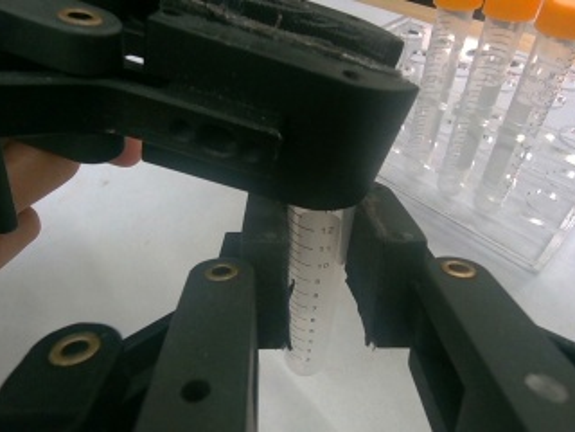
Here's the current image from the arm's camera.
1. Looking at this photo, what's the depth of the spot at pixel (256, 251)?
About 8.7 cm
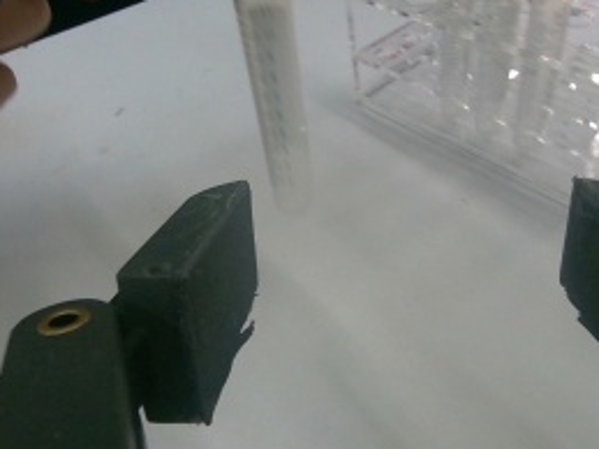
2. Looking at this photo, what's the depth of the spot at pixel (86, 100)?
About 36.7 cm
